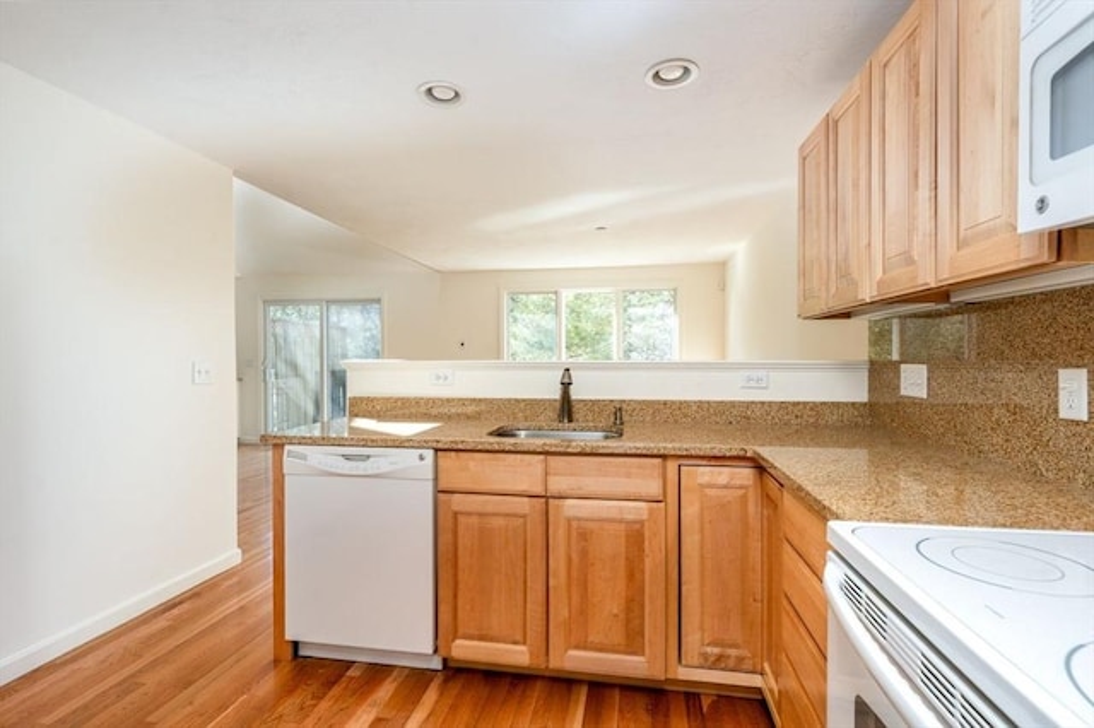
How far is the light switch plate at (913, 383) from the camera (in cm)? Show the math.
Edges: (914, 363), (914, 398)
Actual size ≈ 12.2 cm
Apparent size = 398 − 363 = 35 px
Focal length ≈ 540 px
Distance from the camera = focal length × actual size / apparent size = 540 × 12.2 / 35 = 188.2 cm
